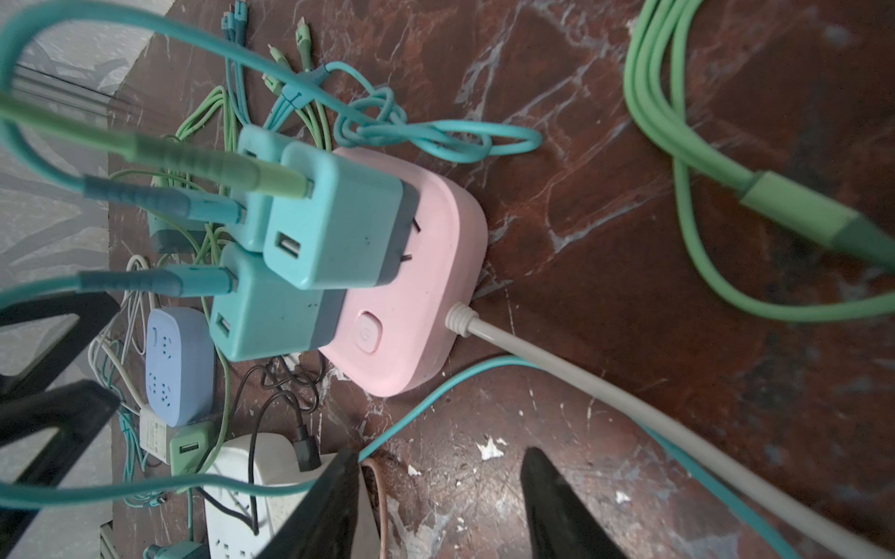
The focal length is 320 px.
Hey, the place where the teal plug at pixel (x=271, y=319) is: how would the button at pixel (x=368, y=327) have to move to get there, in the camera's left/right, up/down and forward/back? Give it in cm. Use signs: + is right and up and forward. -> [-3.4, +0.5, -1.7]
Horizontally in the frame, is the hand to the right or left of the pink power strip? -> right
